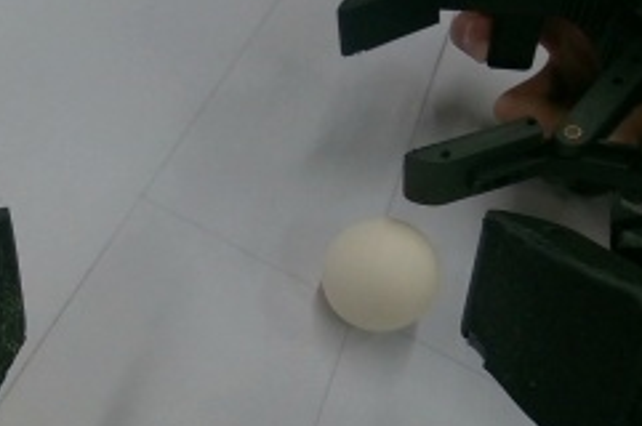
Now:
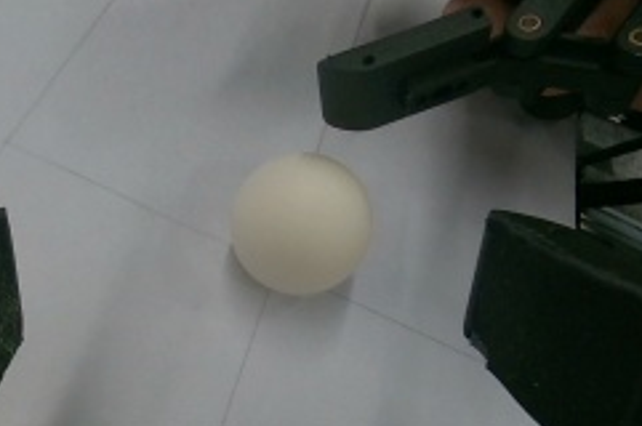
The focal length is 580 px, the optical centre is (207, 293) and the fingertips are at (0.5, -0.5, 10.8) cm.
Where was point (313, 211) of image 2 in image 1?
[392, 264]
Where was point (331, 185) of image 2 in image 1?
[408, 244]
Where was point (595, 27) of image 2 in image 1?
[625, 134]
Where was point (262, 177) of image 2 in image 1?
[351, 235]
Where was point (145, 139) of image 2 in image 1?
[249, 199]
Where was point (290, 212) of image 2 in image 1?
[376, 264]
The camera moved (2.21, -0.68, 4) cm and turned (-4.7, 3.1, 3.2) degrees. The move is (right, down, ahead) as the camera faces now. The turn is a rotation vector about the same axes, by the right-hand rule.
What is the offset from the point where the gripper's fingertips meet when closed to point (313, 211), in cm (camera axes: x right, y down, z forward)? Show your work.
Match in image 1: (392, 264)
Lens distortion: small
Without the rotation = (392, 264) rotated by (4.7, -3.1, -3.2) degrees = (356, 207)
Parallax in x = 356 − 313 = 43 px
Pixels from centre = 356 − 207 = 149 px
Depth = (focal length × move right − pixels from centre × move ahead) ÷ parallax = (580 × 2.21 − 149 × 4) ÷ 43 = (1281.8 − 596) ÷ 43 = 685.8 ÷ 43 = 15.9 cm
Right of the camera = (x − centre x) × depth ÷ focal length = (313 − 207) × 15.9 ÷ 580 = 2.9 cm
Down from the camera = (y − centre y) × depth ÷ focal length = (211 − 293) × 15.9 ÷ 580 = -2.2 cm
Offset = (right, down, depth) − fingertips = (2.9, -2.2, 15.9) − (0.5, -0.5, 10.8) = (2.4, -1.7, 5.1) cm
Between the fingers? no
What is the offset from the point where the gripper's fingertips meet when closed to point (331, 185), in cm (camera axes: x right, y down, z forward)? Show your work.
Match in image 1: (408, 244)
Lens distortion: small
Without the rotation = (408, 244) rotated by (4.7, -3.1, -3.2) degrees = (371, 187)
Parallax in x = 371 − 331 = 40 px
Pixels from centre = 371 − 207 = 164 px
Depth = (focal length × move right − pixels from centre × move ahead) ÷ parallax = (580 × 2.21 − 164 × 4) ÷ 40 = (1281.8 − 656) ÷ 40 = 625.8 ÷ 40 = 15.6 cm
Right of the camera = (x − centre x) × depth ÷ focal length = (331 − 207) × 15.6 ÷ 580 = 3.3 cm
Down from the camera = (y − centre y) × depth ÷ focal length = (185 − 293) × 15.6 ÷ 580 = -2.9 cm
Offset = (right, down, depth) − fingertips = (3.3, -2.9, 15.6) − (0.5, -0.5, 10.8) = (2.8, -2.4, 4.8) cm
Between the fingers? no
